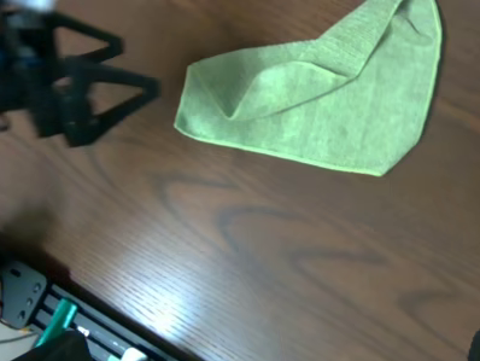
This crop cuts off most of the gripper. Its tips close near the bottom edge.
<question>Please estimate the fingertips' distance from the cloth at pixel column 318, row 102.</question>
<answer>about 42.9 centimeters</answer>
